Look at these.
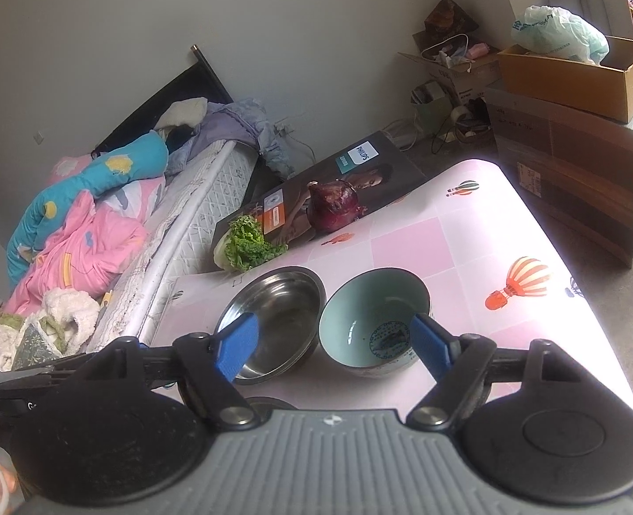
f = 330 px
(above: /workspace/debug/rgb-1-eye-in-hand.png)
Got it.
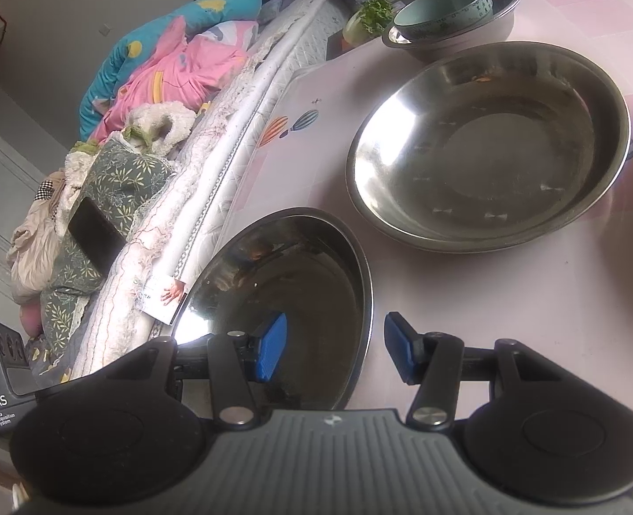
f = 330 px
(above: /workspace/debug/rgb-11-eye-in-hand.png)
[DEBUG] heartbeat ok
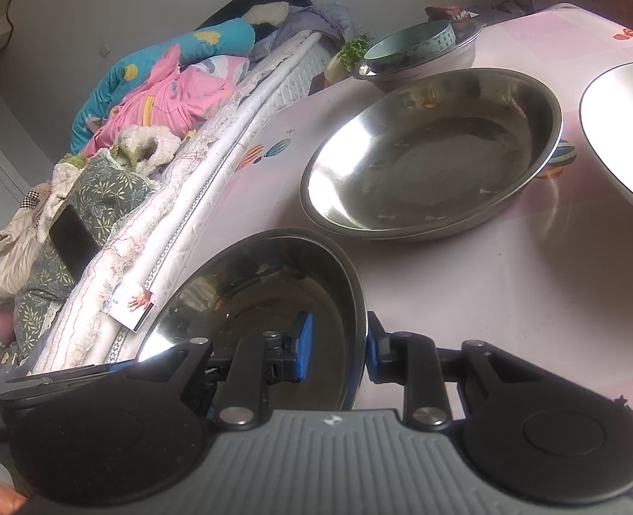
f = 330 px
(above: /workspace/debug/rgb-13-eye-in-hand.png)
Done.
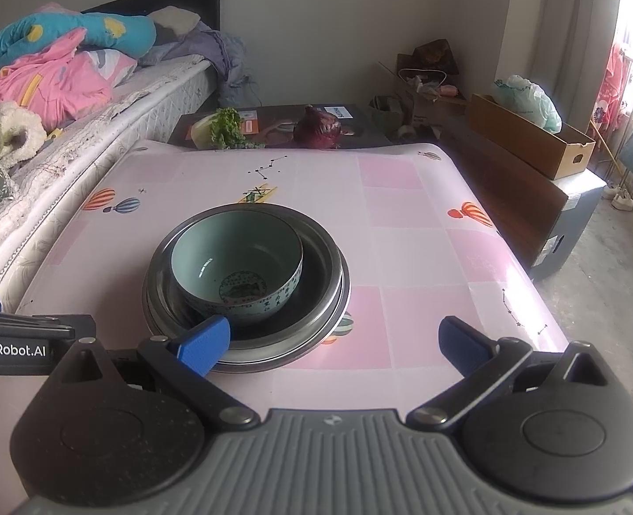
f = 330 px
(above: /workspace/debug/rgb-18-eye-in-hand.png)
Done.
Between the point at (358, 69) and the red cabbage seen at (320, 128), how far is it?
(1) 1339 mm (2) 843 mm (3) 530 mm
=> (1)
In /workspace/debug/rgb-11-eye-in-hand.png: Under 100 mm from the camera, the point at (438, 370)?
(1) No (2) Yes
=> (2)
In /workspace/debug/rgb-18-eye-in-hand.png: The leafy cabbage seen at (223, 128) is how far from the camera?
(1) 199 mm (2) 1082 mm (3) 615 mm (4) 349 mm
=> (3)
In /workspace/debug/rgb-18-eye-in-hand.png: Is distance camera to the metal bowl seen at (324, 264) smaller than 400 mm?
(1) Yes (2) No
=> (1)
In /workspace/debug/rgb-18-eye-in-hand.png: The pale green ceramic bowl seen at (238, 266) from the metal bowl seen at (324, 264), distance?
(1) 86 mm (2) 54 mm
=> (1)
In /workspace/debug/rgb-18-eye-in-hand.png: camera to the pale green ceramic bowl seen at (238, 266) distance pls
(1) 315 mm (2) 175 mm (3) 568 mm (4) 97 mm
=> (1)
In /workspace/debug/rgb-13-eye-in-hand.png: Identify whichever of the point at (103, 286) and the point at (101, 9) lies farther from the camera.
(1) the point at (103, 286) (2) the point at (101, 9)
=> (2)
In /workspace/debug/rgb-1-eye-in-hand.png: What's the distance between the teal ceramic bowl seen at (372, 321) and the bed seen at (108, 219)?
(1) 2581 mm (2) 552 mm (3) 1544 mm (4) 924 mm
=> (4)
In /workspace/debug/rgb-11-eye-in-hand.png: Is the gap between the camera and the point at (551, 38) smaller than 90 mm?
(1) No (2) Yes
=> (1)
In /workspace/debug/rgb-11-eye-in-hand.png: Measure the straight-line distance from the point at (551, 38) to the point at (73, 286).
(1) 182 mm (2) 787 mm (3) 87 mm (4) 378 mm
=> (2)
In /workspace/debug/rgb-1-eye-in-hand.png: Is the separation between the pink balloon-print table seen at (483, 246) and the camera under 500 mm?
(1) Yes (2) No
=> (1)
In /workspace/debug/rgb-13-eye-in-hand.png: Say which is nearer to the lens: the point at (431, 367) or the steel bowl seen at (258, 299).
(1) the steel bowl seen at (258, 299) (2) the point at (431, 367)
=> (2)
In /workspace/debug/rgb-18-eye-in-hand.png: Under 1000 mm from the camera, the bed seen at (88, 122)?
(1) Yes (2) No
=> (1)
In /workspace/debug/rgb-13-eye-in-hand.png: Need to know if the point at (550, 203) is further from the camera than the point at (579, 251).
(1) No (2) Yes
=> (2)
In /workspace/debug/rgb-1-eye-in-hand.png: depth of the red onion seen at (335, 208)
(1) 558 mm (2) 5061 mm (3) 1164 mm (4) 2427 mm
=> (1)
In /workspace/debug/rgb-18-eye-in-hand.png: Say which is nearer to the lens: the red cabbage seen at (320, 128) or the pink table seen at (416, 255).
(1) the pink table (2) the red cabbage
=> (1)
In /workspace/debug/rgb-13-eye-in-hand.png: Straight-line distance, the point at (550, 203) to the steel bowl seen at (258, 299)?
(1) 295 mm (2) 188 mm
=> (2)
